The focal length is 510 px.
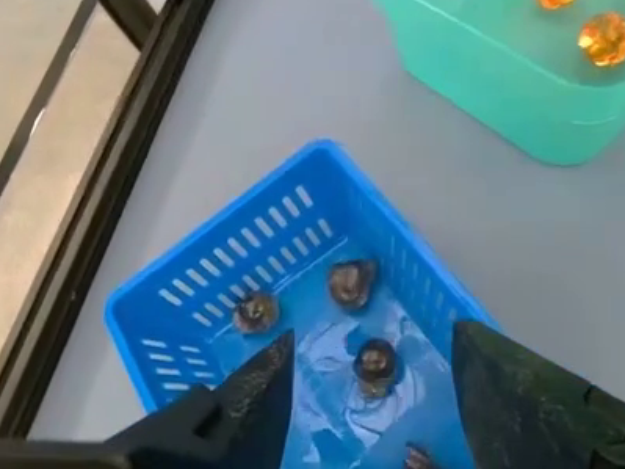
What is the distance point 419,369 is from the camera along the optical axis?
208 millimetres

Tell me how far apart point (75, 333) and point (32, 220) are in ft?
4.39

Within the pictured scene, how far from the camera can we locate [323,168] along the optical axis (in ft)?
0.67

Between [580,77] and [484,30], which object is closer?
[580,77]

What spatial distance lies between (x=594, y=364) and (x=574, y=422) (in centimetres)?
15.5

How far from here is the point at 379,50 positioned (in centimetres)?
28.0

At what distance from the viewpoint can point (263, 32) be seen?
31.0cm

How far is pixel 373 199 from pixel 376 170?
0.07 m

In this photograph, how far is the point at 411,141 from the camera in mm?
254

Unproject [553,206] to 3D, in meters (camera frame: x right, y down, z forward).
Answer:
(0.106, -0.012, 0.222)

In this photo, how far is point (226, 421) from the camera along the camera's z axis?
64 mm

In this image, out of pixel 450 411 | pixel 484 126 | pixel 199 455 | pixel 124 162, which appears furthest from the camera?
pixel 124 162

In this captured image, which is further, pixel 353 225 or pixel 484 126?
pixel 484 126

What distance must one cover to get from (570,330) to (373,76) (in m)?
0.16

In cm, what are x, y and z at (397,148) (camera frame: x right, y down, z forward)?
(4.2, -4.3, 25.5)

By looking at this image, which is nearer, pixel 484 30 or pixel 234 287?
pixel 234 287

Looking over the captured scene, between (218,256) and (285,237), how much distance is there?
0.03m

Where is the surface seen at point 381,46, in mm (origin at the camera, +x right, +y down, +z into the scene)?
(38, -103, 281)

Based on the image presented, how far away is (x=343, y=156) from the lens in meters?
0.19

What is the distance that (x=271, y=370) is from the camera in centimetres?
8.0

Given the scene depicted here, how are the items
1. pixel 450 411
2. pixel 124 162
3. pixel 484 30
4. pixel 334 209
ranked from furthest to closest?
pixel 124 162, pixel 484 30, pixel 334 209, pixel 450 411

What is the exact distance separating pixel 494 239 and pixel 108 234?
7.94 inches

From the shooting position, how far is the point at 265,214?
206mm
